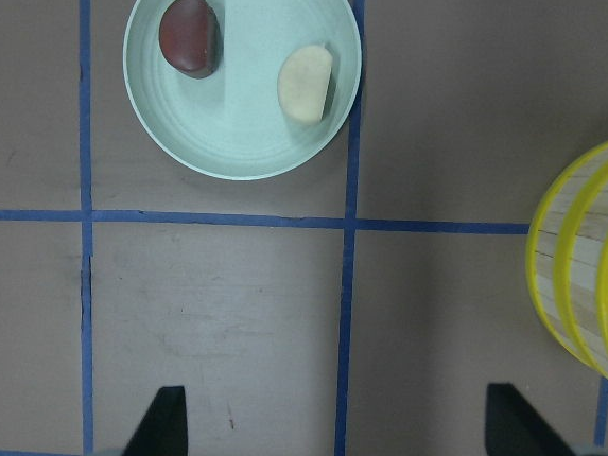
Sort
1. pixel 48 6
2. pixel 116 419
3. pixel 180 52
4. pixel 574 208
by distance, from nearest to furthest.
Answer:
pixel 574 208, pixel 180 52, pixel 48 6, pixel 116 419

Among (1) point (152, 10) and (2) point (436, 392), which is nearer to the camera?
(1) point (152, 10)

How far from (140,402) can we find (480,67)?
43.4 cm

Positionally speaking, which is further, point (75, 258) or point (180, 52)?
point (75, 258)

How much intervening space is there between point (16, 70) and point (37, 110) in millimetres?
40

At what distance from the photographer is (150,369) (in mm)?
460

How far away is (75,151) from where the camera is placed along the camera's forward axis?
17.29 inches

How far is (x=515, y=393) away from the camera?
13.8 cm

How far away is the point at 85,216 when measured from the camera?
0.45 metres

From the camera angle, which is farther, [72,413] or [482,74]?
[72,413]

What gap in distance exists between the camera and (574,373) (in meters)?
0.45

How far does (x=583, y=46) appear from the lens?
0.42 m

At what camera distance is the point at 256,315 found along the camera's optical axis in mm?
452

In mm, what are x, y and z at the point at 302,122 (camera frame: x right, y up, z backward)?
(-1, 87, -401)

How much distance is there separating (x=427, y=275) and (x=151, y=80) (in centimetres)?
29.9

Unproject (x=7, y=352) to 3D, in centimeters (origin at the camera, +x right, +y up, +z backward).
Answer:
(-28.0, -11.8, -46.1)

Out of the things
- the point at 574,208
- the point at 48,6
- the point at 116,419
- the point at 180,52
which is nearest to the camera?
the point at 574,208

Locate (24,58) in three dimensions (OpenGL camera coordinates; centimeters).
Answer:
(-25.0, 15.1, -43.1)

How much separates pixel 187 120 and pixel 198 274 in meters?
0.14

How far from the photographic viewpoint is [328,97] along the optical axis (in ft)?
1.39

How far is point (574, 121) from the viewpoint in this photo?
42.8 cm

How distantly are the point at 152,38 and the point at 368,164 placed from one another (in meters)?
0.22

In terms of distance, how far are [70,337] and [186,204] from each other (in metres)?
0.17
